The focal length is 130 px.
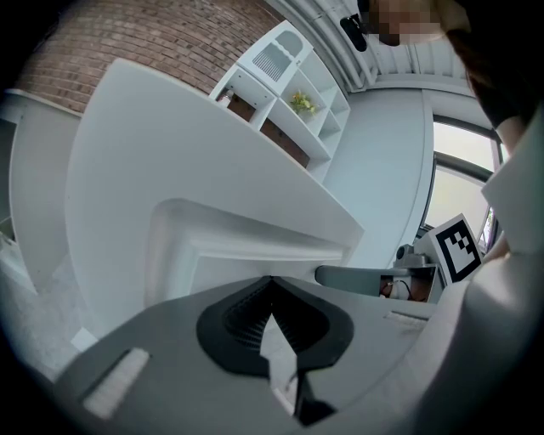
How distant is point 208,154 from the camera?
0.061 m

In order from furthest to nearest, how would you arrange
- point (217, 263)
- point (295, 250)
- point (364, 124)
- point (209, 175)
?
point (364, 124), point (295, 250), point (217, 263), point (209, 175)

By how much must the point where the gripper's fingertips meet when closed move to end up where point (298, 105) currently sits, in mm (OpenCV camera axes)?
(199, -902, 696)

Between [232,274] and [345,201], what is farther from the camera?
[345,201]

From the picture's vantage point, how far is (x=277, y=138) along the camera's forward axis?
3.353 ft

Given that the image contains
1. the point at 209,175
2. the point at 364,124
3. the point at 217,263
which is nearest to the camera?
the point at 209,175

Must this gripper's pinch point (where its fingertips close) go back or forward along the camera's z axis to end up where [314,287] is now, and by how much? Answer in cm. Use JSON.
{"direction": "back", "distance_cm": 2.7}

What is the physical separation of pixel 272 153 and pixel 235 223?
0.055 metres

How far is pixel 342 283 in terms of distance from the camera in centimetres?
12.0

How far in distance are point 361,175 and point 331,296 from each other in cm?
134.4

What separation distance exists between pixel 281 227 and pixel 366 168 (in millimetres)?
1358

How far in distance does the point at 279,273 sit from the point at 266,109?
821 millimetres

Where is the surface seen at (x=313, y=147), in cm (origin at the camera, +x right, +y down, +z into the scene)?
(35.1, -57.9, 99.3)

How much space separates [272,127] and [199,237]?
3.767ft

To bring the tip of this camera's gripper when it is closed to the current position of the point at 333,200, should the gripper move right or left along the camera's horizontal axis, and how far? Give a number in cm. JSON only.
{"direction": "right", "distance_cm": 5.4}

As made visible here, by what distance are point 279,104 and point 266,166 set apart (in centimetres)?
85.6

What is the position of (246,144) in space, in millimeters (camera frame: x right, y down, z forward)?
(-15, -43, 70)

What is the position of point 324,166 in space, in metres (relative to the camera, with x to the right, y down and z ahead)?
(0.470, -0.436, 1.070)

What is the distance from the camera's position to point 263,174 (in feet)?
0.272

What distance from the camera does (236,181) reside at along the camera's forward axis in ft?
0.245

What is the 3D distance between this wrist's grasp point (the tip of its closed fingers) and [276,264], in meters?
0.009

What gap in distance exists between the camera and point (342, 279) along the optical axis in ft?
0.399

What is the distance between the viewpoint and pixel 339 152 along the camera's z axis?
1.238m

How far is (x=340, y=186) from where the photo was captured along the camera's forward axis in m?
1.171

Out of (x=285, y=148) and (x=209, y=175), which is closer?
(x=209, y=175)

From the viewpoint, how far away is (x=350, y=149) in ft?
3.804

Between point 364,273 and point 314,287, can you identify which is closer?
point 314,287
